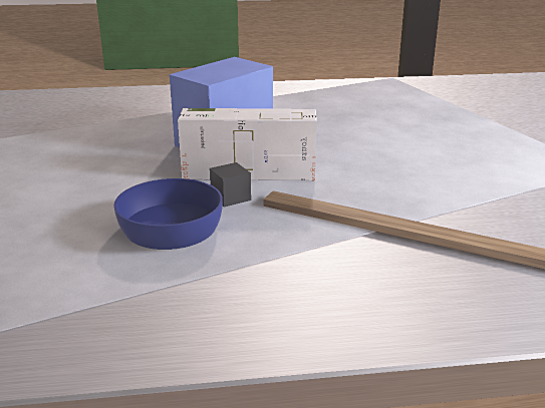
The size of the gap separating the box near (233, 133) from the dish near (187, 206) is 4 cm.
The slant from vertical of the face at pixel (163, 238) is 13°.
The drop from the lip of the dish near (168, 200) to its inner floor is 2 cm.
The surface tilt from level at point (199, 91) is 90°.
